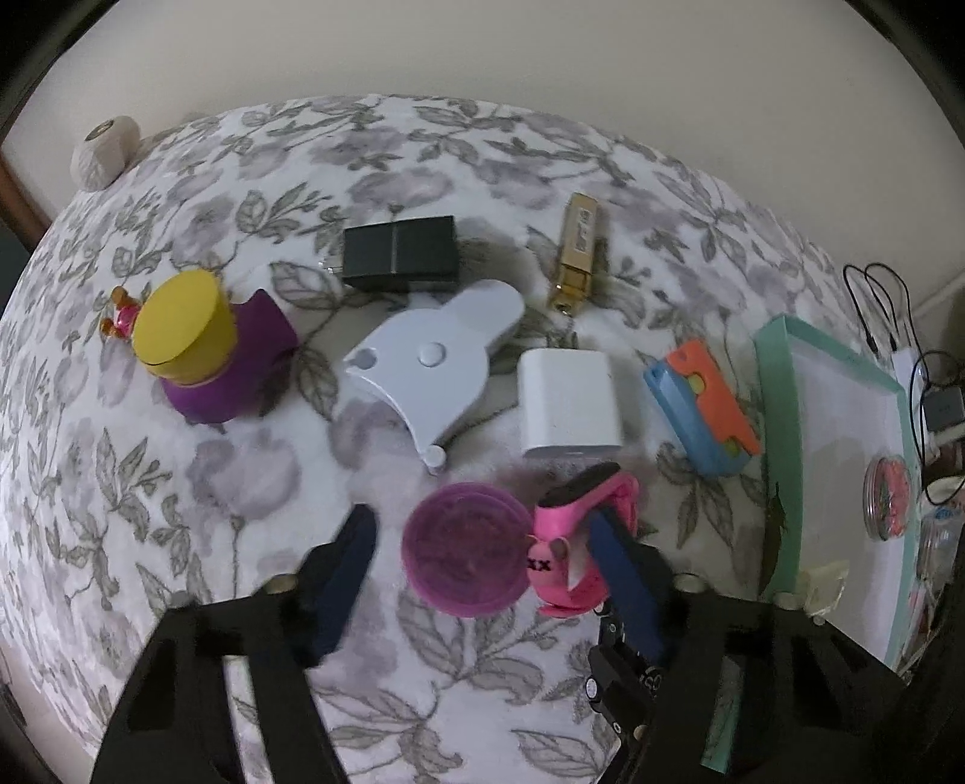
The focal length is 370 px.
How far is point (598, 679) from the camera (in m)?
0.12
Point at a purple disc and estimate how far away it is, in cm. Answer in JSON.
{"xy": [464, 540], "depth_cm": 12.4}
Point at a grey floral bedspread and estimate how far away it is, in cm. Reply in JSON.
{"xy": [477, 690], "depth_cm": 12.8}
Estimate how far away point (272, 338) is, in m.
0.14
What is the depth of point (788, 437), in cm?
14.9
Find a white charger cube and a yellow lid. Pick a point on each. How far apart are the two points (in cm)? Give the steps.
White charger cube: at (567, 390), depth ≈ 14.3 cm
Yellow lid: at (186, 336), depth ≈ 10.0 cm
Gap across the image ≈ 14.1 cm
Depth gap = 14.3 - 10.0 = 4.3 cm
Distance = √(gap across the image² + depth gap²) = √(14.1² + 4.3²) = 14.7 cm
